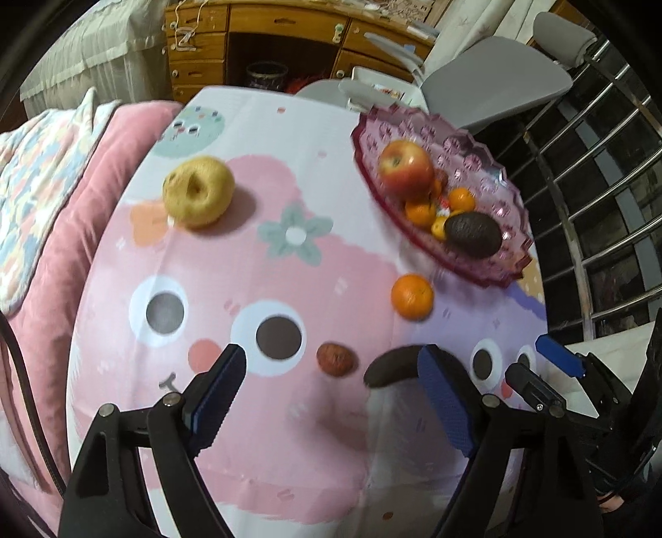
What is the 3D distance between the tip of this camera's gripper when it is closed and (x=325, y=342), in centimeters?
8.5

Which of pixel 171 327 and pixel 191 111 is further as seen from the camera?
pixel 191 111

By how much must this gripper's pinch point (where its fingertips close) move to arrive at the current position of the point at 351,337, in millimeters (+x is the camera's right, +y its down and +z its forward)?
(21, 18, 105)

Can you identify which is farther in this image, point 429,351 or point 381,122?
point 381,122

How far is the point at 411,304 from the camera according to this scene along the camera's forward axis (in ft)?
0.75

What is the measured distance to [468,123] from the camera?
0.41m

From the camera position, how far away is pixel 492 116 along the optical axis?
362 millimetres

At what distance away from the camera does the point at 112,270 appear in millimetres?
193

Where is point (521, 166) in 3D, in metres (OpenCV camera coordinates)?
(0.562, -0.335, 0.533)

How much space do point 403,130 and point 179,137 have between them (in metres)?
0.31

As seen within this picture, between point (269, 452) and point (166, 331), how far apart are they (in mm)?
142

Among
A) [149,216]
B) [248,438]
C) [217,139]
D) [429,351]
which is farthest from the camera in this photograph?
[217,139]

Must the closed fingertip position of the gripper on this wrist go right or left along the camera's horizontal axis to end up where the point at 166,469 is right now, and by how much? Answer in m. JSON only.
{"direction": "left", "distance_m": 0.044}

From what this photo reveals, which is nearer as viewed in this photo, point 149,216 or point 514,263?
point 149,216

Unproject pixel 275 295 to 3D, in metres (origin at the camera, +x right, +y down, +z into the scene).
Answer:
(-0.050, 0.014, 0.231)

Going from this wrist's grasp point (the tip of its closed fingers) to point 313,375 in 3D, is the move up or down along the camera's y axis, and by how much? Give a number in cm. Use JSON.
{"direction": "down", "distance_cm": 5.0}

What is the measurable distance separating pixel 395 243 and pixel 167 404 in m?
0.27

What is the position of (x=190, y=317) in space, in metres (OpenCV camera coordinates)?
(-0.126, 0.033, 0.204)

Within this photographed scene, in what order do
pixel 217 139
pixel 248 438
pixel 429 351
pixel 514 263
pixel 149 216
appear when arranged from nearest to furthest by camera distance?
pixel 429 351
pixel 248 438
pixel 149 216
pixel 514 263
pixel 217 139

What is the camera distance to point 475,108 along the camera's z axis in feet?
1.34

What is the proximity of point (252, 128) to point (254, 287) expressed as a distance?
0.23 metres

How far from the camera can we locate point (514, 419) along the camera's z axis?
61 millimetres

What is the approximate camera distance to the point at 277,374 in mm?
209

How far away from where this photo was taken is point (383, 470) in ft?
0.65

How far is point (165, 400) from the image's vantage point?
0.07 metres

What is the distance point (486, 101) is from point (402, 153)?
41.6 cm

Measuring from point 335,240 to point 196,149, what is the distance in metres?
0.21
